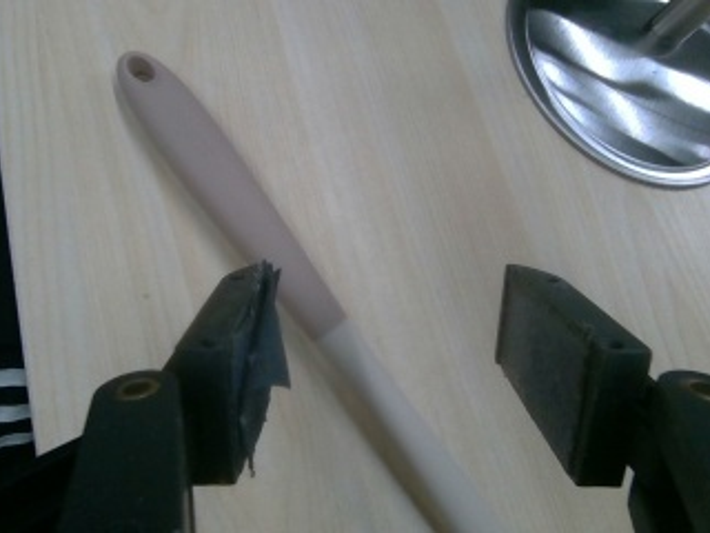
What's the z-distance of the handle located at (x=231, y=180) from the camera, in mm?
175 mm
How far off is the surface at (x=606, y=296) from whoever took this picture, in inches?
8 in
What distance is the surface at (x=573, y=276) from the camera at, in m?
0.21 m
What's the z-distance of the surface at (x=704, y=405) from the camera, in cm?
6 cm
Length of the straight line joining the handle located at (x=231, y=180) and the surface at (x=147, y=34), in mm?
76 mm
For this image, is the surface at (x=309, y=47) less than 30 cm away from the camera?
yes
